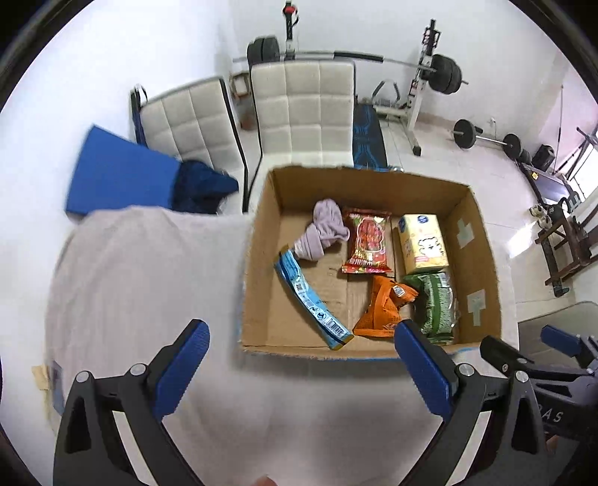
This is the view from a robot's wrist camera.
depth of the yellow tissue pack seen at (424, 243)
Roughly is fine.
296 mm
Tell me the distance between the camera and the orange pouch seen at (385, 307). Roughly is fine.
272 mm
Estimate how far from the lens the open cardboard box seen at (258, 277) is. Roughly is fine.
273 mm
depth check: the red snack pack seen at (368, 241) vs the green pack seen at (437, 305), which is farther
The red snack pack
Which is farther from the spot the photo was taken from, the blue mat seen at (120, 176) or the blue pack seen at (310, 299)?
The blue mat
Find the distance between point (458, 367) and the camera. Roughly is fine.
65 mm
